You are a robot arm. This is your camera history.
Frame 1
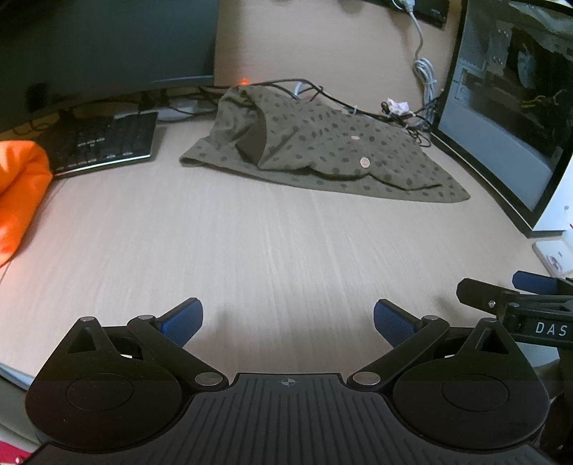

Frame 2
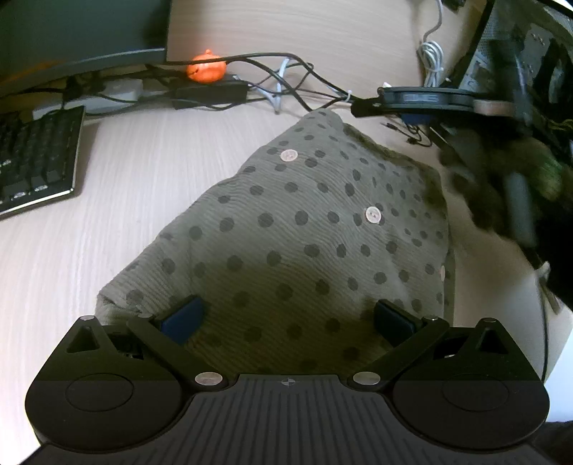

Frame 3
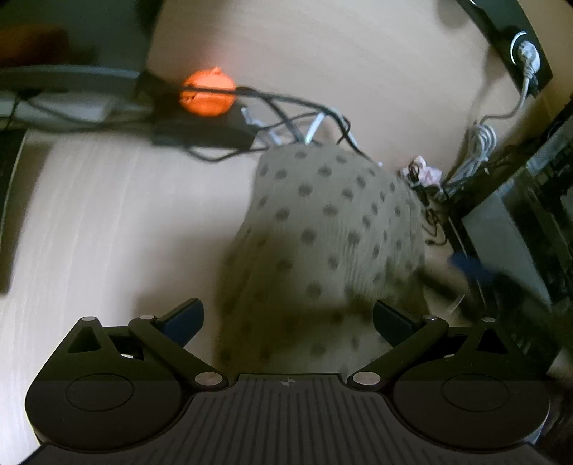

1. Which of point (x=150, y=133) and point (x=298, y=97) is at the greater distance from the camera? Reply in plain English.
In this photo, of point (x=150, y=133) and point (x=298, y=97), the more distant one is point (x=298, y=97).
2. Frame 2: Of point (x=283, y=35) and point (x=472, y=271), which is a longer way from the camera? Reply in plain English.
Comparing point (x=472, y=271) and point (x=283, y=35), the more distant object is point (x=283, y=35).
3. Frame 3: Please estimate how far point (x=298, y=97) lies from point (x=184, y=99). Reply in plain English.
As the crow flies, point (x=298, y=97) to point (x=184, y=99) is 5.2 inches.
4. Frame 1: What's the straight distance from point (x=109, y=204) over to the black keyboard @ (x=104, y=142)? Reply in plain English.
The real-world distance between point (x=109, y=204) and the black keyboard @ (x=104, y=142) is approximately 5.5 inches.
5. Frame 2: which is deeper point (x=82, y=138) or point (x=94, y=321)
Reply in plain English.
Between point (x=82, y=138) and point (x=94, y=321), the greater distance from the camera belongs to point (x=82, y=138).
